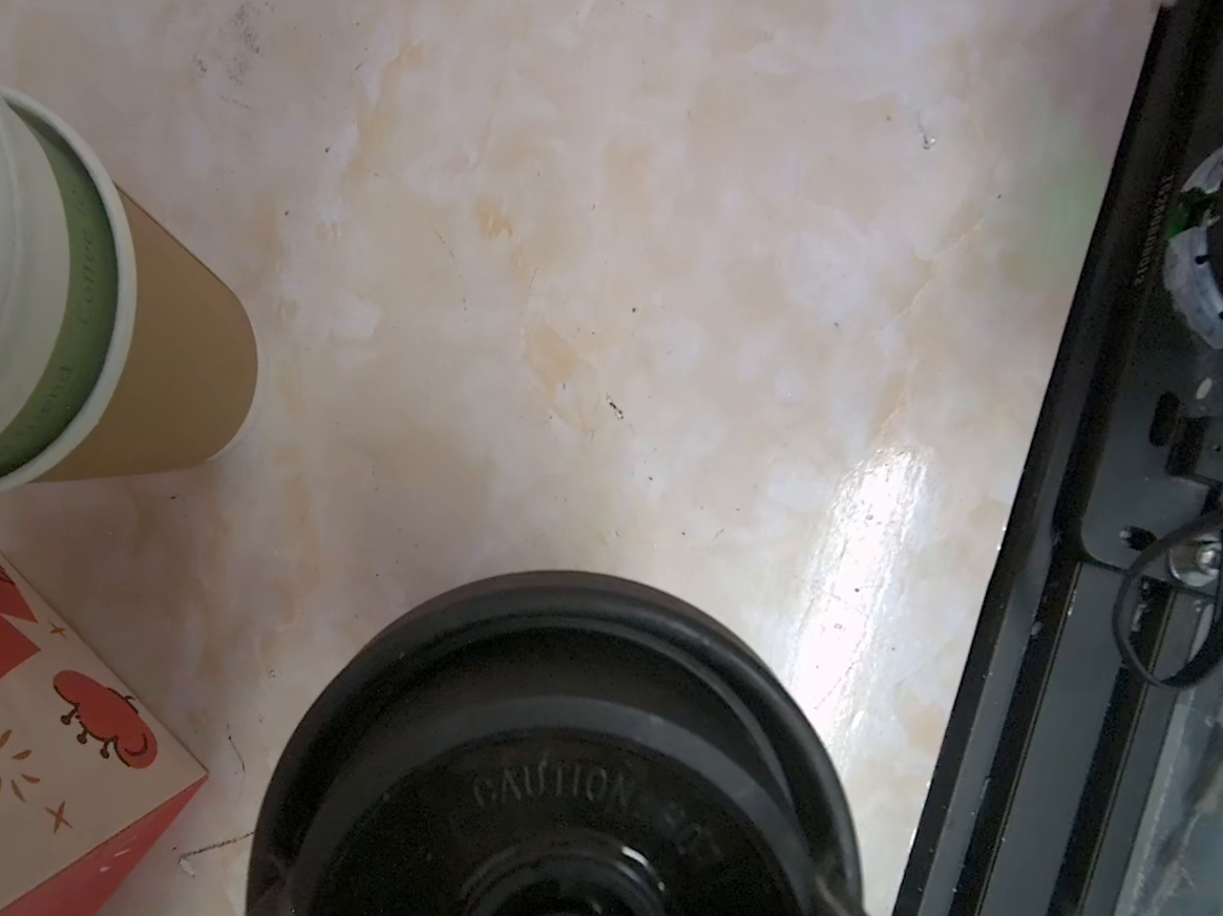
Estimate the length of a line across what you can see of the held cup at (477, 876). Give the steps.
Actual size ~ 8.5 cm
Opposite edges: (250, 876), (859, 876)
Size in the image = 859 - 250 = 609 px
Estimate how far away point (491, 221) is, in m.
0.241
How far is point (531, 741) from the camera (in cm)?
8.4
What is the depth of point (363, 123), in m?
0.244
